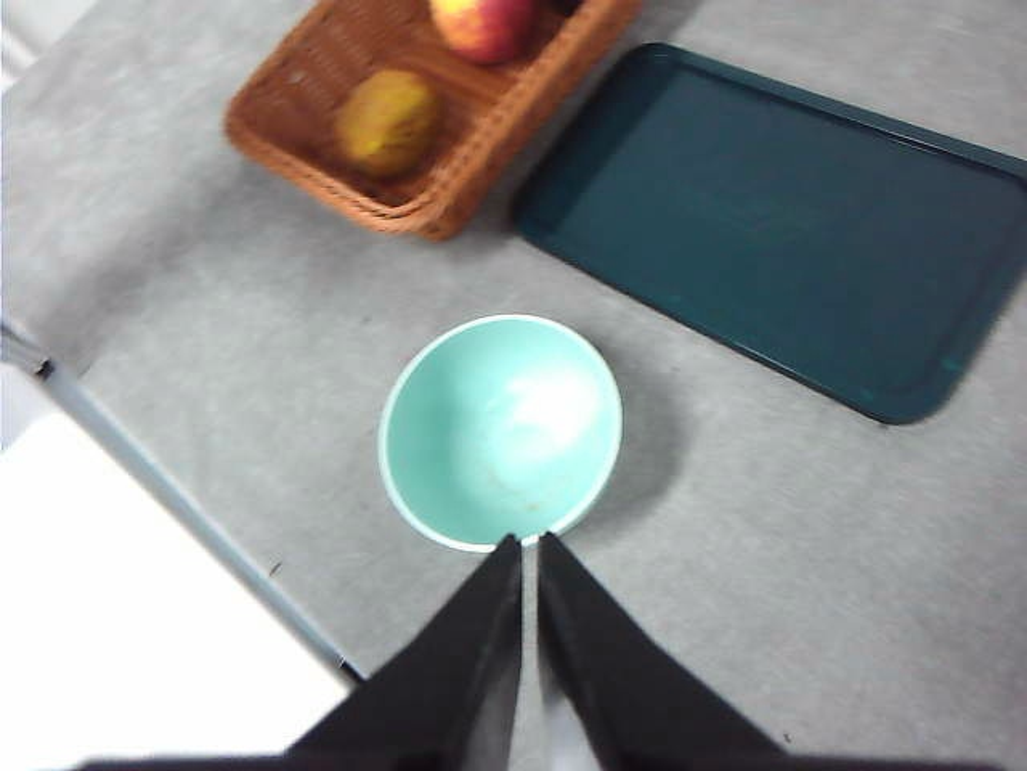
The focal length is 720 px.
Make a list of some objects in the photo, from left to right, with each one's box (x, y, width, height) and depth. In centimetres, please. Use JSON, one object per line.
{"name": "brown wicker basket", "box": [226, 0, 414, 239], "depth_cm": 50.2}
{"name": "yellow fruit", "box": [334, 69, 109, 109], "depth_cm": 45.4}
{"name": "mint green bowl", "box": [379, 315, 244, 236], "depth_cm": 40.5}
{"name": "dark green tray", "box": [515, 43, 512, 379], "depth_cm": 38.6}

